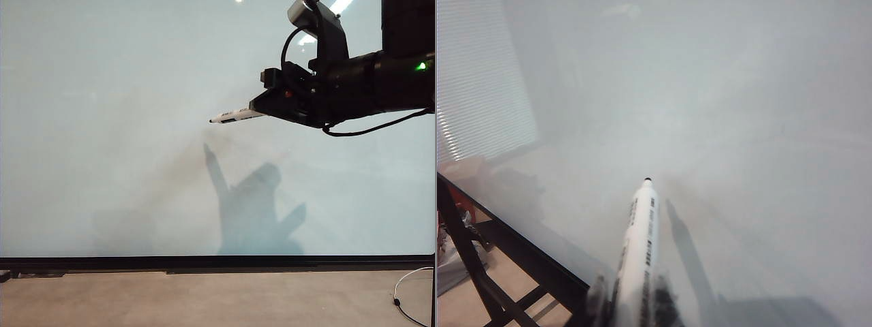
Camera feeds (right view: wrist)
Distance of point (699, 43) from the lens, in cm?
Roughly 16.6 centimeters.
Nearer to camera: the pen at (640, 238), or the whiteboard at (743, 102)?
The pen.
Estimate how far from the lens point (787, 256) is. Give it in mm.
Roughly 178 millimeters.
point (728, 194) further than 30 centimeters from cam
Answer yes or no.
No.
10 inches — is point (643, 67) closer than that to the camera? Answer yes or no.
Yes.
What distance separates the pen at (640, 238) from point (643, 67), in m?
Roughly 0.120 meters.
